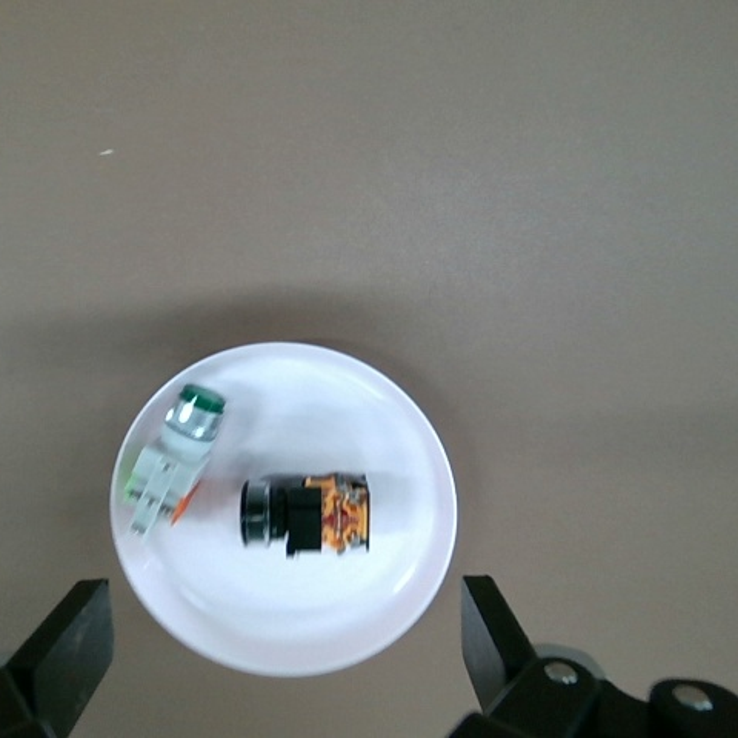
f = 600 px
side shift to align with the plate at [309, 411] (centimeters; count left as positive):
-0.4
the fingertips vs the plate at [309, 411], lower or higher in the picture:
lower
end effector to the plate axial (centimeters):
16.1
